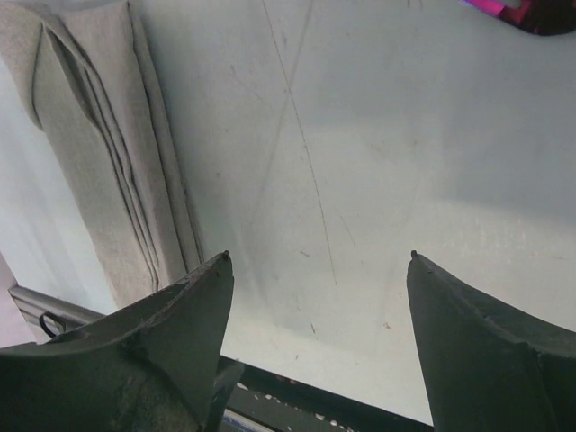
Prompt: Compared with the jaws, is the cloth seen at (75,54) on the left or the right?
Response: left

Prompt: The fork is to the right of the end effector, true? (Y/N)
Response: Y

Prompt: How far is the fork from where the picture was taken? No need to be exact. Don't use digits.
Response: twelve centimetres

